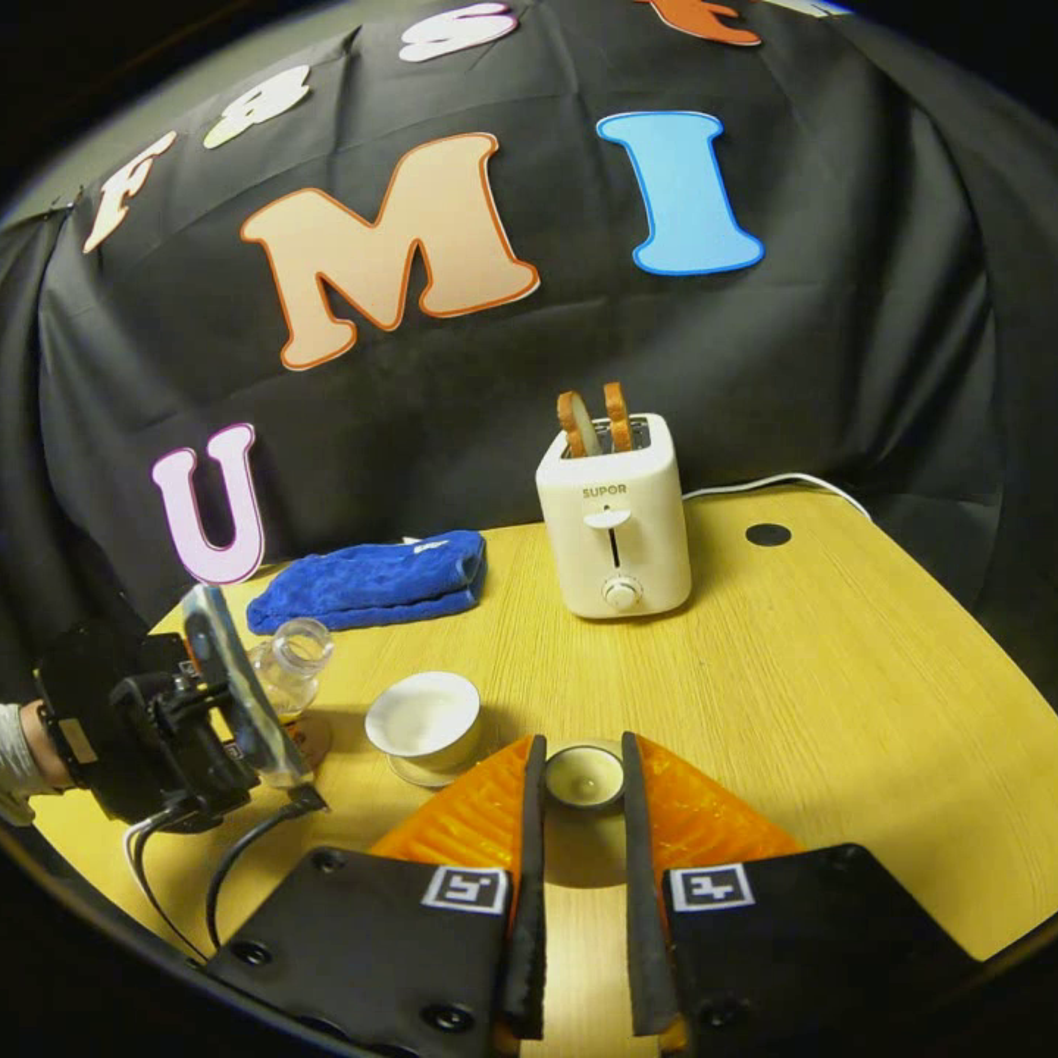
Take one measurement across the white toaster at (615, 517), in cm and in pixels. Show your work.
Physical size ≈ 12.2 cm
Opposite edges: (547, 528), (682, 507)
Size in the image = √((682 - 547)² + (528 - 507)²) = 137 px
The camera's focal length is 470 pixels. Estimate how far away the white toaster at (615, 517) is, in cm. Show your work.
Distance from the camera = focal length × physical size / size in the image = 470 × 12.2 / 137 = 41.9 cm
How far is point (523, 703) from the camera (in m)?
0.375
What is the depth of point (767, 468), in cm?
63.2
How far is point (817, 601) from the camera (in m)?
0.416
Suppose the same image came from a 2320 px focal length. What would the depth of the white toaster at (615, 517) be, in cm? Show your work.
Distance from the camera = focal length × physical size / size in the image = 2320 × 12.2 / 137 = 206.6 cm
